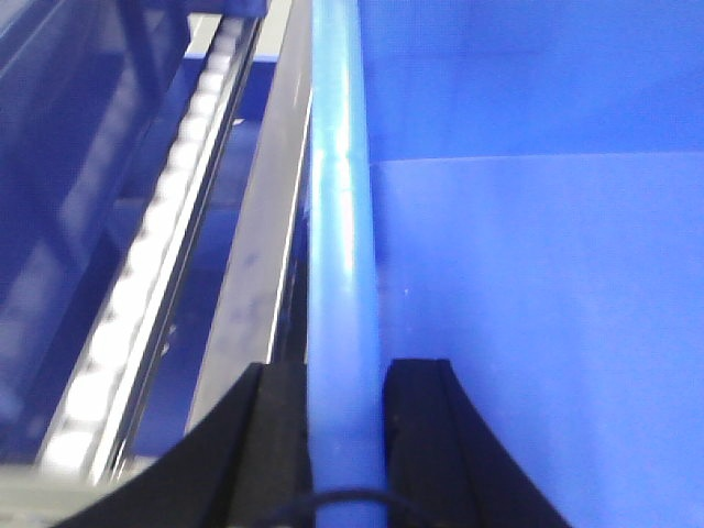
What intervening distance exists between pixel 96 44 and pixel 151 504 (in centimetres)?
38.4

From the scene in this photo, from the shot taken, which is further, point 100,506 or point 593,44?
point 593,44

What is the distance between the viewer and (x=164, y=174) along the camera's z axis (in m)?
0.468

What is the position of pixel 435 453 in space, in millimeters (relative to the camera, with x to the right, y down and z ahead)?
(14, 32, 82)

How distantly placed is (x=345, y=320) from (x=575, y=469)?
200 millimetres

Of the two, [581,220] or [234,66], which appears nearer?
[581,220]

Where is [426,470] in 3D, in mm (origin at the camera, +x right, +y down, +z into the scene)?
(13, 33, 79)

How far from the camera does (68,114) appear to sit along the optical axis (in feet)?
1.152

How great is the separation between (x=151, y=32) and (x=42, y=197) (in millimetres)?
199

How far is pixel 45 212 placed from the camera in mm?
333

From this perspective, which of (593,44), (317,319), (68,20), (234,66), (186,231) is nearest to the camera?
(317,319)

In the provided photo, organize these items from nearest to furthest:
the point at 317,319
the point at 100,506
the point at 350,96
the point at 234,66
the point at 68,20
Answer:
the point at 100,506 < the point at 317,319 < the point at 350,96 < the point at 68,20 < the point at 234,66

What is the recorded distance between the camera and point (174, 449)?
81 millimetres

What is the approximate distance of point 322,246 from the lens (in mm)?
115

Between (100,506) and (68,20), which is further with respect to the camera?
(68,20)

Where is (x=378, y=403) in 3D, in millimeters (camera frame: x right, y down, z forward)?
(7, 29, 98)

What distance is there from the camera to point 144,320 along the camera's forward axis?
0.380 m

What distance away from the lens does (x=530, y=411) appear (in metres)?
0.266

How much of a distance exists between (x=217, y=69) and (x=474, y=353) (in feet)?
1.351

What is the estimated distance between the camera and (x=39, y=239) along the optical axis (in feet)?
1.075

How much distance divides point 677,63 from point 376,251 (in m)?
0.176

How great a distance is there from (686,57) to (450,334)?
0.574 ft

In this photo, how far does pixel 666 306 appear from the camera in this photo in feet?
0.946
